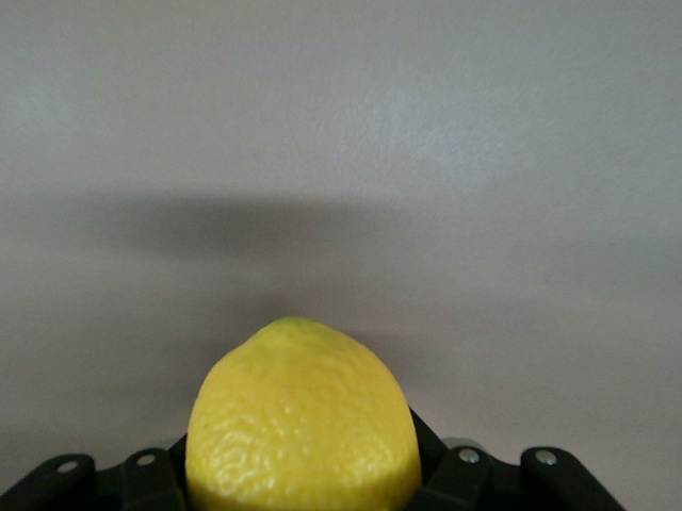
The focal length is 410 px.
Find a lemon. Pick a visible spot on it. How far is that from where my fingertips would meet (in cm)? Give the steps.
Where the fingertips would meet: pixel (316, 407), depth ~ 16.4 cm
Lemon: pixel (302, 425), depth ~ 10.9 cm
Forward = object depth - fingertip depth = 10.9 - 16.4 = -5.5 cm
Right of the fingertips ~ 0.0 cm
Down from the fingertips ~ -1.5 cm
Straight-line distance = sqrt(forward**2 + right**2 + down**2) = sqrt((-5.5)**2 + 0.0**2 + (-1.5)**2) = 5.7 cm
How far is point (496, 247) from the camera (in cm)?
22.6
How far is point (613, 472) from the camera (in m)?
0.249
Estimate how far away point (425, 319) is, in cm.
23.4
